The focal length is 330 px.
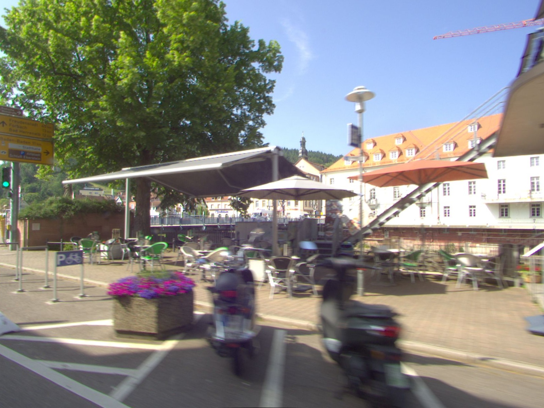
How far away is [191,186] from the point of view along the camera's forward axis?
45.9 ft

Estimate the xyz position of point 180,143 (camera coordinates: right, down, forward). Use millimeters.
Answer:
(-3587, -2272, 12928)

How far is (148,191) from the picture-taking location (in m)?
16.0

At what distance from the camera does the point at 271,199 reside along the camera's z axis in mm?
9159

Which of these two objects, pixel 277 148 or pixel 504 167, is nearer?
pixel 277 148

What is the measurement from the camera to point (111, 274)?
8507 millimetres

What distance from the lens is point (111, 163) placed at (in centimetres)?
1770

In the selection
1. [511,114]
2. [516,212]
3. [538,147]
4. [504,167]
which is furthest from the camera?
[504,167]

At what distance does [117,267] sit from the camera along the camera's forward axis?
392 inches

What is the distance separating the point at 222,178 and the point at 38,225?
29.7 feet

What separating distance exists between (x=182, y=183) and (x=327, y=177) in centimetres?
5943

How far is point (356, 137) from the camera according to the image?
6.85 metres

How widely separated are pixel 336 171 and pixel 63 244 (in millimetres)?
59890

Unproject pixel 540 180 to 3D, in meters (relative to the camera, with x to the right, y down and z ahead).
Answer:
(36.74, -3.06, 47.27)

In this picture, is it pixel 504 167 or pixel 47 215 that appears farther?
pixel 504 167

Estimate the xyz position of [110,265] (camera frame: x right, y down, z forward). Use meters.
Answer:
(-5.05, 1.85, 10.22)

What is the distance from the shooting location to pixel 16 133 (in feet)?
46.8

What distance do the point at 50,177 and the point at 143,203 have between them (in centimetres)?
625

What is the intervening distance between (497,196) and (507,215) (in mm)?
9221

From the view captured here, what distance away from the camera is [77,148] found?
15.3m

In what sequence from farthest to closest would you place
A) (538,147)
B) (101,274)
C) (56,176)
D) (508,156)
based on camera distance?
(56,176), (508,156), (538,147), (101,274)

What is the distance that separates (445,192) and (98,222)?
177 ft

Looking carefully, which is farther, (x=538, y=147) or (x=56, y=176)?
(x=56, y=176)
